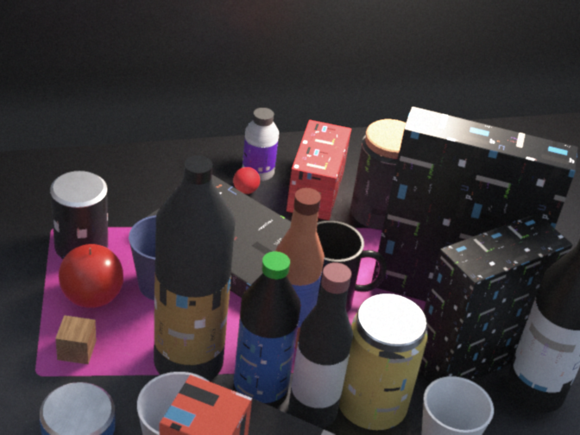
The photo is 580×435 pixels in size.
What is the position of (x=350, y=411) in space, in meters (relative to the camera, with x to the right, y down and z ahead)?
(0.072, 0.231, 1.200)

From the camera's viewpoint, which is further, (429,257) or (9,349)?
(429,257)

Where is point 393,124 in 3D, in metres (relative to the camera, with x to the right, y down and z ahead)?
(0.147, -0.132, 1.438)

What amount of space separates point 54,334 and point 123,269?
0.477ft

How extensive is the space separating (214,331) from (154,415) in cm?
12.1

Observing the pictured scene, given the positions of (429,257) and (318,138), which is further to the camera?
(318,138)

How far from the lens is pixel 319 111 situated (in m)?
1.756

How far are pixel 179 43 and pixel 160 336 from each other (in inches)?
22.87

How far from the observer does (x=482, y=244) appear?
1.182 meters

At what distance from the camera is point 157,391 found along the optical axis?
1118 millimetres

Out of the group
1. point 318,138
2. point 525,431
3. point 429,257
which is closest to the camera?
point 525,431

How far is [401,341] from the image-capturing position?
1114 millimetres

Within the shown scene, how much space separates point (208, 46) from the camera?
5.294 feet

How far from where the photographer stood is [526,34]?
1754 mm

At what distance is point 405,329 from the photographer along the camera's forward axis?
1.129 meters

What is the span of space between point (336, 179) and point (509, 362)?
0.352 meters

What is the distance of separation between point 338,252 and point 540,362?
305 mm

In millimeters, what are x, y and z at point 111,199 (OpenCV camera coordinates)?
(-263, -26, 1481)

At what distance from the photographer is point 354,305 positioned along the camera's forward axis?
136.5 cm

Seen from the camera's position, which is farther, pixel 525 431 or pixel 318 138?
pixel 318 138

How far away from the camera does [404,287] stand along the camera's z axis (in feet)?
4.524

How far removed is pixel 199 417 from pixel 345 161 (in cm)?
74.7

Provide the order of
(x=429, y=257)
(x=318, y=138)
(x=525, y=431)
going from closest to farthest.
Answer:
(x=525, y=431) → (x=429, y=257) → (x=318, y=138)
